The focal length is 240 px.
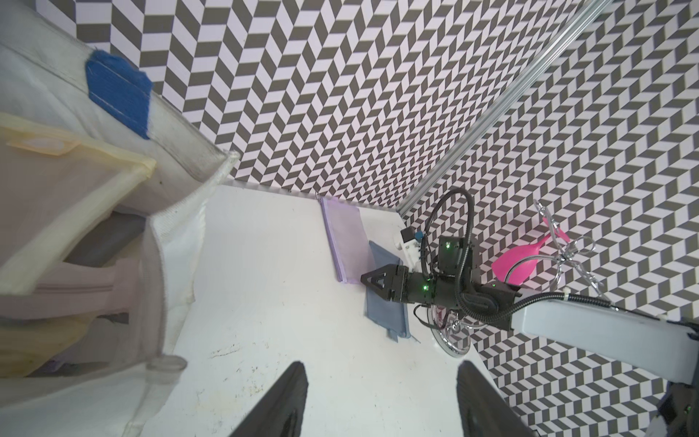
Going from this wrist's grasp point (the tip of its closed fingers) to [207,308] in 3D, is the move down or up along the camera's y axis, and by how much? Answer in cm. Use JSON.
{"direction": "down", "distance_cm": 5.6}

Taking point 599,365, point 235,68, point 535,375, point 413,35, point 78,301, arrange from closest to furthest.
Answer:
point 78,301 → point 235,68 → point 413,35 → point 599,365 → point 535,375

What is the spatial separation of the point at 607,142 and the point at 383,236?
566 millimetres

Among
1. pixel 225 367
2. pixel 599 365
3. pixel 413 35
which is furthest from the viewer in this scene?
pixel 599 365

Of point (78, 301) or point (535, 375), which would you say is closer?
point (78, 301)

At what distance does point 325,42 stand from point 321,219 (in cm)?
34.4

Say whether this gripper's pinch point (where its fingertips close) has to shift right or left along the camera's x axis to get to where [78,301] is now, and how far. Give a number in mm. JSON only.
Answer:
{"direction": "left", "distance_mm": 142}

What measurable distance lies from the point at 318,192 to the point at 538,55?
25.71 inches

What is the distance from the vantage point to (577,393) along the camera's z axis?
575 mm

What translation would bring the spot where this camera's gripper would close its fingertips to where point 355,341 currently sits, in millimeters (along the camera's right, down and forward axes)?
(-10, 151, 362)

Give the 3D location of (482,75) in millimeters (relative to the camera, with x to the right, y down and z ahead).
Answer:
(296, -342, 593)

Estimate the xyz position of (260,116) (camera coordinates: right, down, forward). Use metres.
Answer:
(-0.178, -0.182, 0.434)

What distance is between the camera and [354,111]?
51.1 centimetres

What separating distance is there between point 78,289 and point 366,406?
398 mm

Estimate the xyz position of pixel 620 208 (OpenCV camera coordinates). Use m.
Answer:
(0.576, -0.038, 0.540)

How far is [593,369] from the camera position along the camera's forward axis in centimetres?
55.7

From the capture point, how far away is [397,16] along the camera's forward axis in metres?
0.40

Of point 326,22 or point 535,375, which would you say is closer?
point 326,22

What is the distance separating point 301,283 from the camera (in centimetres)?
46.1

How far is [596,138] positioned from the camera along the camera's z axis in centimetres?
56.9

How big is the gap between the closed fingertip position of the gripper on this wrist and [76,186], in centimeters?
18.3

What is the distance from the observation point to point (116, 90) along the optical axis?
0.16 meters

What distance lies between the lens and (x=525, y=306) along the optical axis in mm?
349

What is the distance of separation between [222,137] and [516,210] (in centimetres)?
72.1

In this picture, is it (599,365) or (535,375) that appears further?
(535,375)

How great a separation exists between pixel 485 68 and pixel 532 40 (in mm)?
128

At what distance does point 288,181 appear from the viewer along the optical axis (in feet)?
1.90
